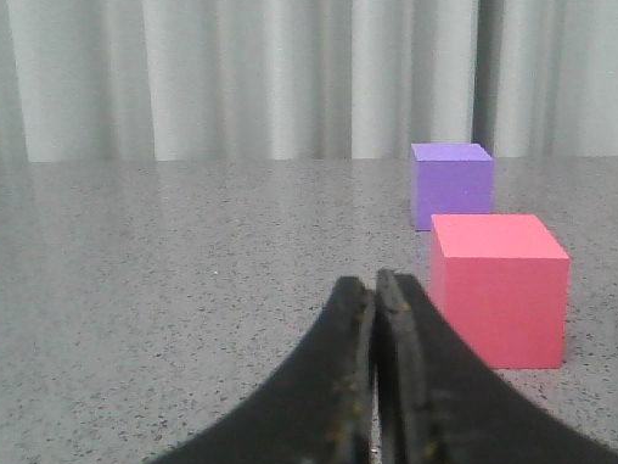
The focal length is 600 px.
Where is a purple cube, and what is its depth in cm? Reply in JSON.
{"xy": [451, 174], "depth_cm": 47.5}
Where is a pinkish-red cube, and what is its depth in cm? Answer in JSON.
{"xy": [500, 269], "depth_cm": 28.6}
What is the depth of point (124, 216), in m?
0.52
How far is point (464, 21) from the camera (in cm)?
68.8
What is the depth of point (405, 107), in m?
0.73
